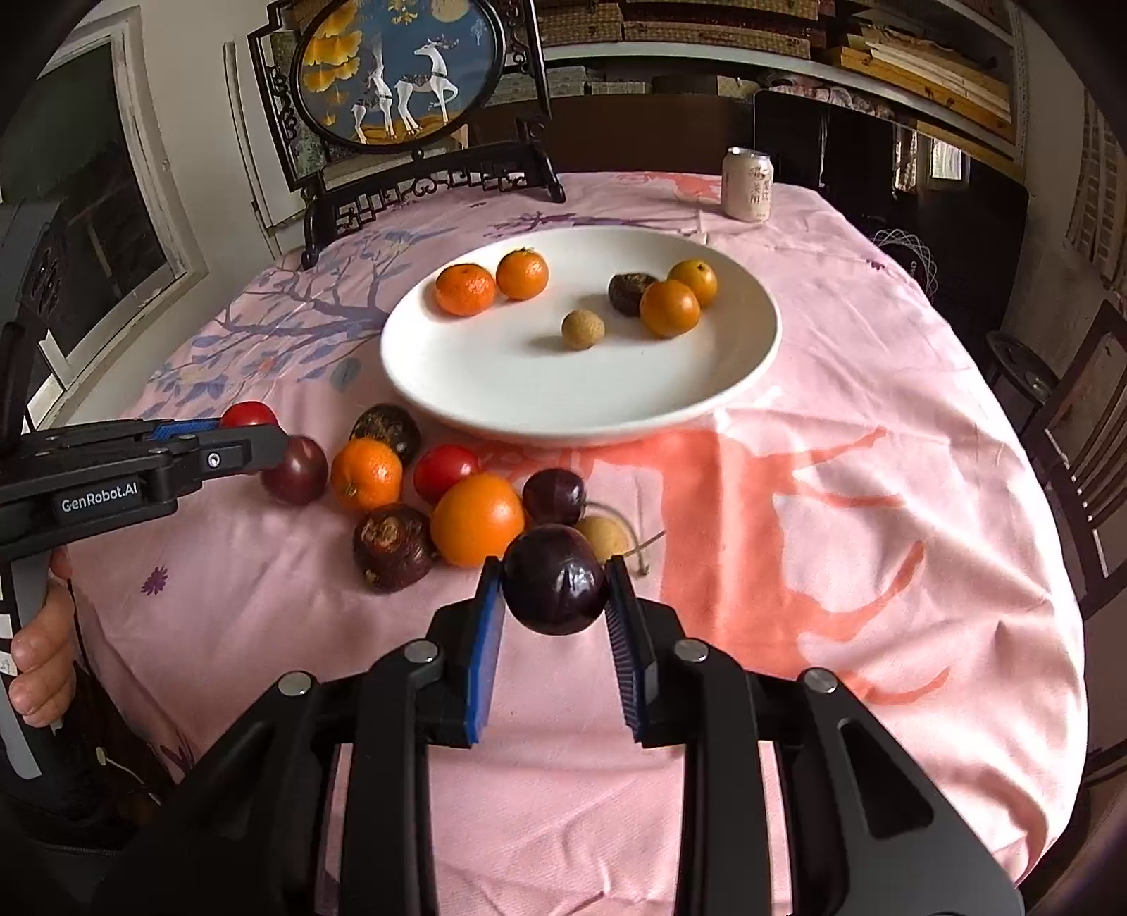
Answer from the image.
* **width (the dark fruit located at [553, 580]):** 3 centimeters
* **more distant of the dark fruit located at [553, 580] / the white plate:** The white plate
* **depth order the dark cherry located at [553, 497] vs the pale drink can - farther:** The pale drink can
